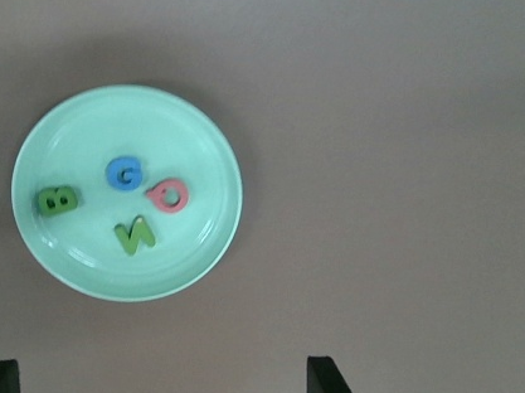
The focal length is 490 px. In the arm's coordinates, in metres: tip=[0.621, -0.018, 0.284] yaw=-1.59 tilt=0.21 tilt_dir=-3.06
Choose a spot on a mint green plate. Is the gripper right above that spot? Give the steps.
Mint green plate: pixel (105, 124)
Spot straight below the gripper: (172, 153)
Gap right in the image ≈ -0.058 m
Gap up in the image ≈ 0.028 m
Image right, in the arm's axes = (cos(yaw), sin(yaw)) = (cos(-1.59), sin(-1.59)) = (-0.019, -1.000)
Image up, in the arm's axes = (-sin(yaw), cos(yaw)) = (1.000, -0.019)
Move = gap right × image right + gap up × image up = -0.058 × (-0.019, -1.000) + 0.028 × (1.000, -0.019) = (0.029, 0.057) m
Target = tip + move = (0.621, -0.018) + (0.029, 0.057) = (0.650, 0.039) m
Distance to move = √(0.029² + 0.057²) = 0.064 m
Lined up (within 0.02 m)? 0.064 ≥ 0.02, so no
